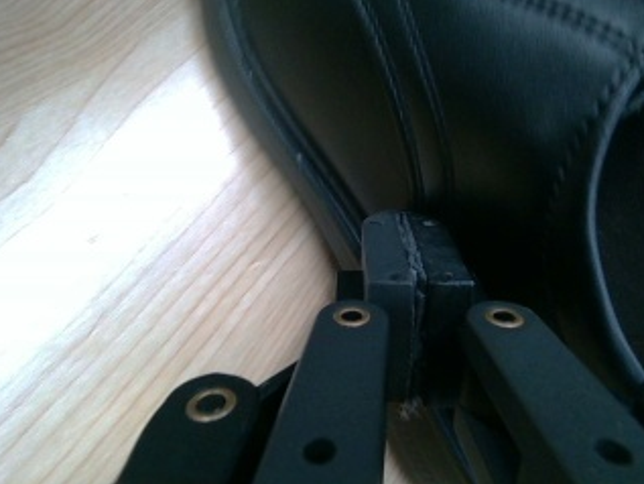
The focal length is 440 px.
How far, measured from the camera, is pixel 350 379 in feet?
0.201

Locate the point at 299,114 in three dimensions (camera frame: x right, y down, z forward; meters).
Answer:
(-0.006, -0.036, 0.126)

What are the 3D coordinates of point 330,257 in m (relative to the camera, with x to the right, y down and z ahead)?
(0.003, 0.005, 0.143)

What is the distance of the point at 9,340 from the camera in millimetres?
108

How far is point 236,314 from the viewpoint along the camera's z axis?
0.423 feet

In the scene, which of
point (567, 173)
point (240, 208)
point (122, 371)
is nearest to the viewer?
point (567, 173)

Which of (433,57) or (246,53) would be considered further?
(246,53)

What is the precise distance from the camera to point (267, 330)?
13.1 centimetres

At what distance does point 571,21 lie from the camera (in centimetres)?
7.9

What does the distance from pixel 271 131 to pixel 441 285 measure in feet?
0.269

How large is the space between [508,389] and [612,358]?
0.108ft

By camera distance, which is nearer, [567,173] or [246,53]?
[567,173]

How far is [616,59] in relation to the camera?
0.073m

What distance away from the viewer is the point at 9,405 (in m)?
0.105

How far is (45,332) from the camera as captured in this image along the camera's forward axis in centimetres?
11.1

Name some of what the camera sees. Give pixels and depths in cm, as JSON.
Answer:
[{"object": "black leather", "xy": [494, 108], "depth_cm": 8.3}]
